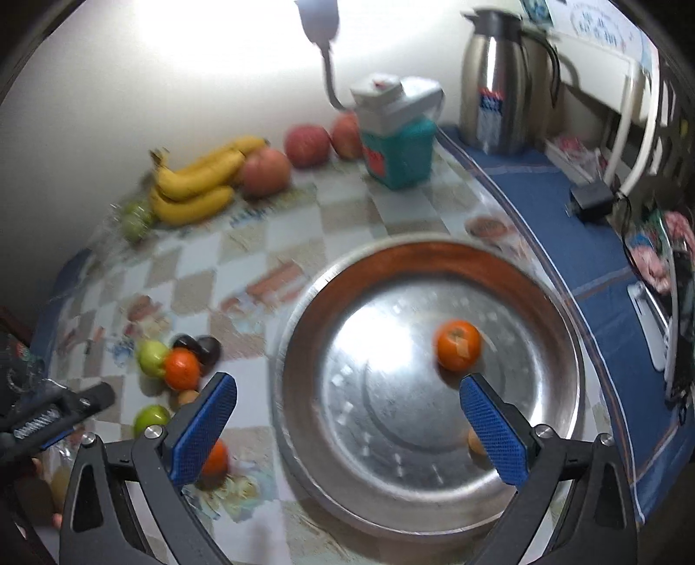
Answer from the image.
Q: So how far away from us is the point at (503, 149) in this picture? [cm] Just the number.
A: 33.8
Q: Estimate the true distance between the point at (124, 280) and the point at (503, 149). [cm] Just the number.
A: 65.3
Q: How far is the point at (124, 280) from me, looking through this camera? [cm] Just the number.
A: 31.3
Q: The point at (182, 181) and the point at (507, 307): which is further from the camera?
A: point at (182, 181)
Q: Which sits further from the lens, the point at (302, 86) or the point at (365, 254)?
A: point at (302, 86)
